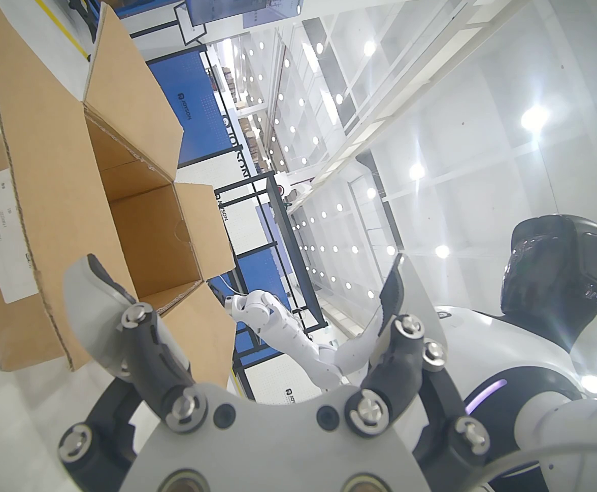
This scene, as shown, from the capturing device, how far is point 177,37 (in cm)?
274.4

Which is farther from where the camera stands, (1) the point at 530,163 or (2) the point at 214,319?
(1) the point at 530,163

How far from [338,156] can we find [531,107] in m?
3.557

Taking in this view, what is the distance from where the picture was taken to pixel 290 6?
9.632ft

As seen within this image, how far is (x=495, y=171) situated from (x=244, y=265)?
4321 mm

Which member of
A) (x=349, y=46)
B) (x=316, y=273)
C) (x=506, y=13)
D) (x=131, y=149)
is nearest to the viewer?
(x=131, y=149)

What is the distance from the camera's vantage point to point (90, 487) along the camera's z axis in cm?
5.0

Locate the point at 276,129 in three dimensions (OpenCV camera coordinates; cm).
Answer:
(-66.2, -352.2, 725.4)

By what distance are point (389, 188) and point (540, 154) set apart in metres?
2.682

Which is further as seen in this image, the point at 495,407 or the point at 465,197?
the point at 465,197

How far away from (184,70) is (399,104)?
13.533ft

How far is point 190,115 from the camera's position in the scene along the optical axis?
2.966m

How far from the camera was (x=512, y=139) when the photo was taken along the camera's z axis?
153.07 inches

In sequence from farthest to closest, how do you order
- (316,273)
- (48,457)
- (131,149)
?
(316,273) > (131,149) > (48,457)

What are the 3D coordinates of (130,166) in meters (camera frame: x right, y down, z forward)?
(-0.278, -0.133, 0.373)

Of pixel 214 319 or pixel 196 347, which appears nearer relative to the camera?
pixel 196 347

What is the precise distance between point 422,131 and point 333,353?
548.3cm

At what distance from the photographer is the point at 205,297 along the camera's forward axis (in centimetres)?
42.5

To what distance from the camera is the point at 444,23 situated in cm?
362.2

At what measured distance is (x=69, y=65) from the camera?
60.18 inches

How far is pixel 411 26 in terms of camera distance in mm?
3941

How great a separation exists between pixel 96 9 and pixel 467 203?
5881 millimetres

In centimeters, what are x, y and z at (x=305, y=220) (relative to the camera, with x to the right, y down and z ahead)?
(21.4, -82.0, 785.6)
